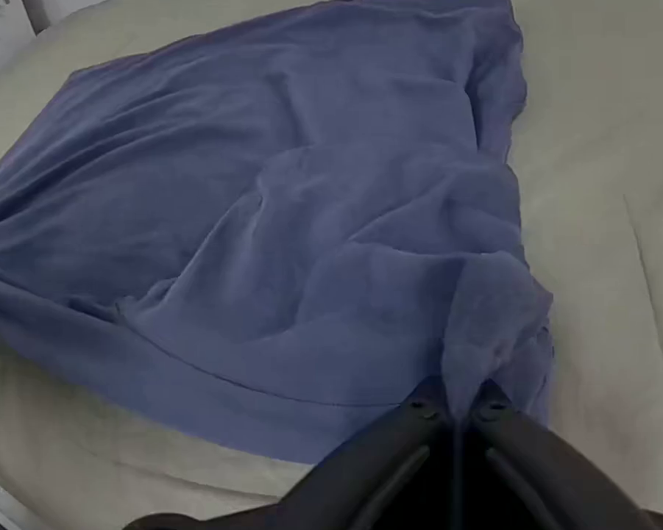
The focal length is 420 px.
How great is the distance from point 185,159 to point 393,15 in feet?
0.737

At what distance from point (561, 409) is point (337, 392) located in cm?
9.2

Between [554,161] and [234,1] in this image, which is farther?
[234,1]

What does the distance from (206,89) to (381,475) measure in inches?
14.41

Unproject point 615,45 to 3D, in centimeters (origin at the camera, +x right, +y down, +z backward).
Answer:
(25.3, -20.2, -28.3)

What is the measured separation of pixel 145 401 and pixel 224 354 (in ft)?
0.168

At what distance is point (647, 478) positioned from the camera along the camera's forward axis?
0.390 ft

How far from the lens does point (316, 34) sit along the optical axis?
0.362 m

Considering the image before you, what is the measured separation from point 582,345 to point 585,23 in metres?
0.355

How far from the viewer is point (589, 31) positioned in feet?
1.005

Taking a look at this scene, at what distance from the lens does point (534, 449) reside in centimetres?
7.2

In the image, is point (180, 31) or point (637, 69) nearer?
point (637, 69)

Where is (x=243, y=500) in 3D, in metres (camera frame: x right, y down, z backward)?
(-0.045, 0.103, -0.169)

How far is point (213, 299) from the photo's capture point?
0.210 metres

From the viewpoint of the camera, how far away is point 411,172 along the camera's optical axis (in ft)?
0.718

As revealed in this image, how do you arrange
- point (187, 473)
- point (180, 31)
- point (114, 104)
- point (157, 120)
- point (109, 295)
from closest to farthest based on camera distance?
point (187, 473)
point (109, 295)
point (157, 120)
point (114, 104)
point (180, 31)

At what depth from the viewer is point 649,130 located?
21.4 cm

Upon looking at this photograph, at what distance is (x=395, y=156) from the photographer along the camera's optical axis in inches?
9.00

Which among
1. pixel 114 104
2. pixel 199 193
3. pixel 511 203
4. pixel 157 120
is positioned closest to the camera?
pixel 511 203

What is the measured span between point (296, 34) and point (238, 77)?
0.075 metres

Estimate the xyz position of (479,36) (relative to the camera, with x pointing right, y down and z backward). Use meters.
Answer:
(0.115, -0.191, -0.296)

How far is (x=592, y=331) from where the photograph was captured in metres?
0.161

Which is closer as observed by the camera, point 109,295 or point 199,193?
point 109,295
